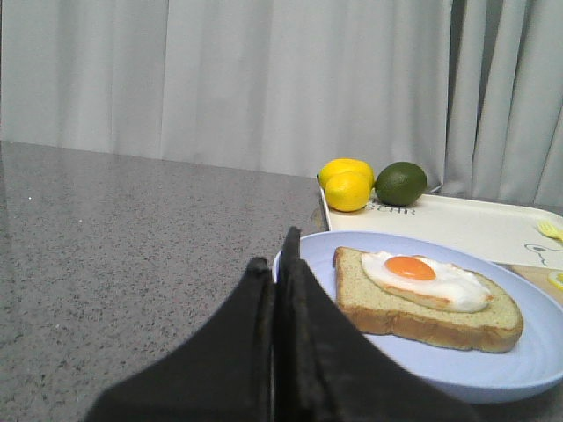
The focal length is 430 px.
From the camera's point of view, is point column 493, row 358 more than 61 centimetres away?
no
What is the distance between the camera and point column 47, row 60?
Approximately 29.4 inches.
